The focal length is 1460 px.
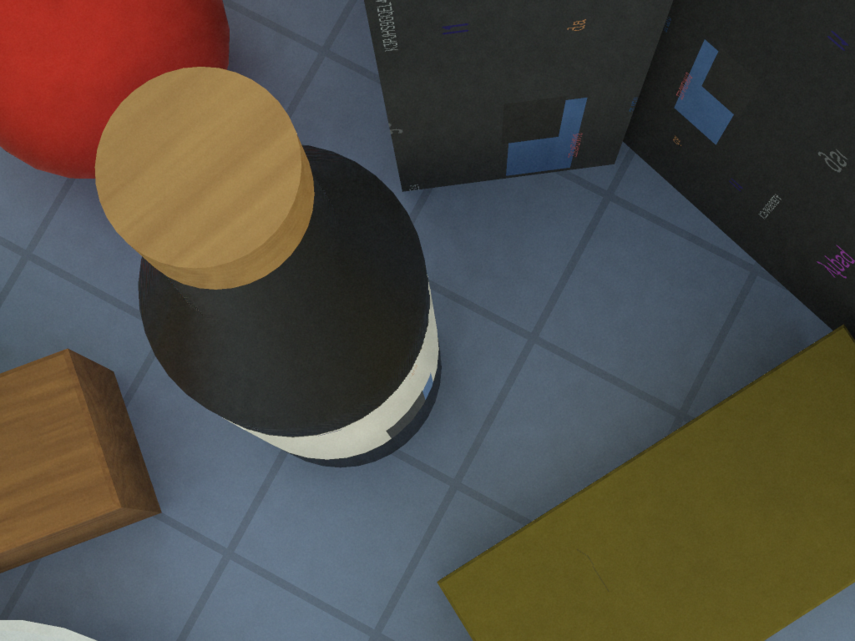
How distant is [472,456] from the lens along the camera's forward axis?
1.423 ft

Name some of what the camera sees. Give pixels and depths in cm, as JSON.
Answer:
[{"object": "bottle", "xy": [270, 270], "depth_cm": 22.5}]

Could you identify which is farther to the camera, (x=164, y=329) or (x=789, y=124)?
(x=789, y=124)

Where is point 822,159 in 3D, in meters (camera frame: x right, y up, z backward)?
(0.092, 0.037, -0.339)

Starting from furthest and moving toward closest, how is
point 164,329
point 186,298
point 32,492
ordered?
point 32,492 → point 164,329 → point 186,298

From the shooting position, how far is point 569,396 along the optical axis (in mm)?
436

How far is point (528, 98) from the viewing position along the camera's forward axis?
370 millimetres

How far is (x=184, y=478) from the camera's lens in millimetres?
436

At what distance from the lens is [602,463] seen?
0.43 m

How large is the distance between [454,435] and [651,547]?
2.93 inches

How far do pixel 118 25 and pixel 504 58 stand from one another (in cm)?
11.2

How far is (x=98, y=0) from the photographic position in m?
0.38

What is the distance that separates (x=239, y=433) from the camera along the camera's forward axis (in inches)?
17.21

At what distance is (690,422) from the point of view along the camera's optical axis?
1.290ft

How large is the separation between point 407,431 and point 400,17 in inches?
5.68

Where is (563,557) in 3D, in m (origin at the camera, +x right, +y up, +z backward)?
(0.036, -0.063, -0.388)

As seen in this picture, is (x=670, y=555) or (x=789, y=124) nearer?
(x=789, y=124)

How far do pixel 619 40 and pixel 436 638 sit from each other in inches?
7.32
